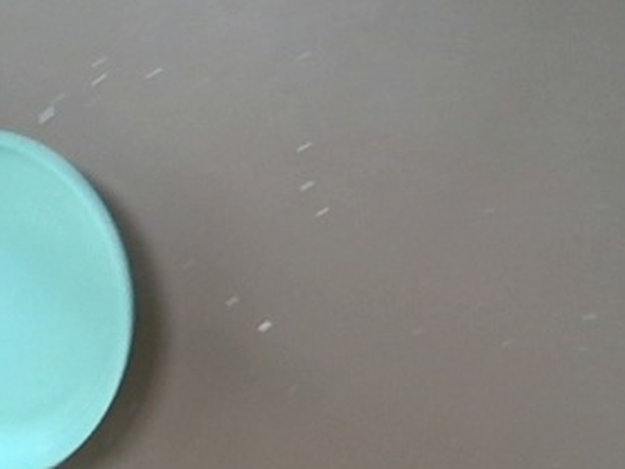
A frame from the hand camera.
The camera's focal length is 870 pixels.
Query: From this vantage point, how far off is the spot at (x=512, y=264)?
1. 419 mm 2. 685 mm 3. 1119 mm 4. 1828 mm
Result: 1
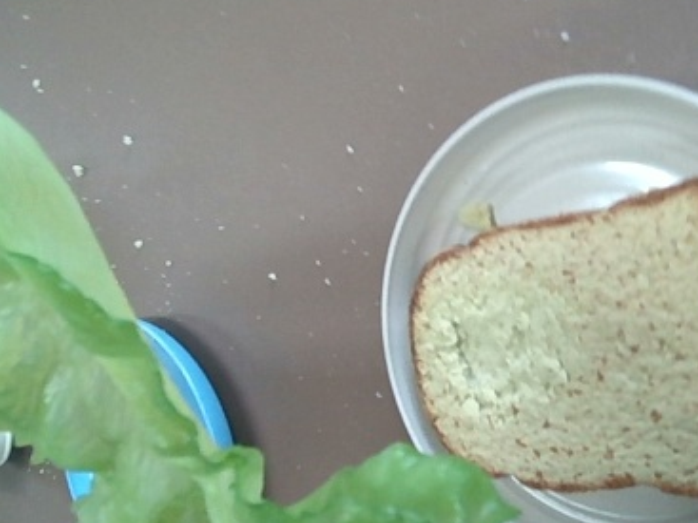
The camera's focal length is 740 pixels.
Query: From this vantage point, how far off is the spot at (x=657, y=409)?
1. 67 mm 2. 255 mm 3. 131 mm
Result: 2
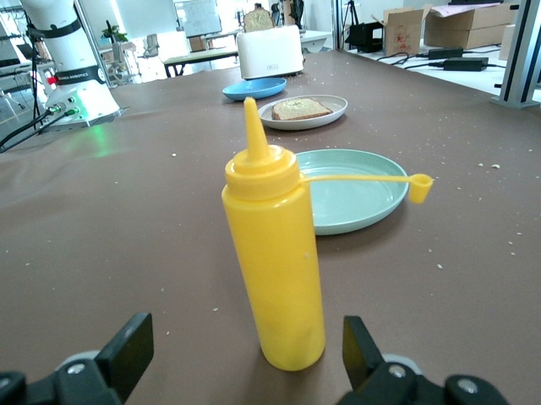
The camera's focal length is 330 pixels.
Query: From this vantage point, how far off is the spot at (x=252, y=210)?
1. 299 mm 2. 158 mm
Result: 2
